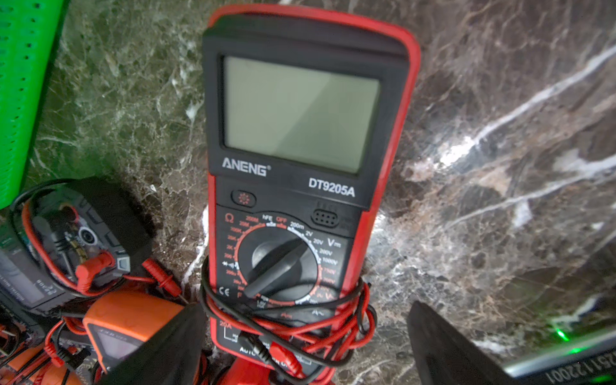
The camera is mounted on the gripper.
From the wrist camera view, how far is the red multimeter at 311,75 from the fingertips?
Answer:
I'd put it at 9.1 cm.
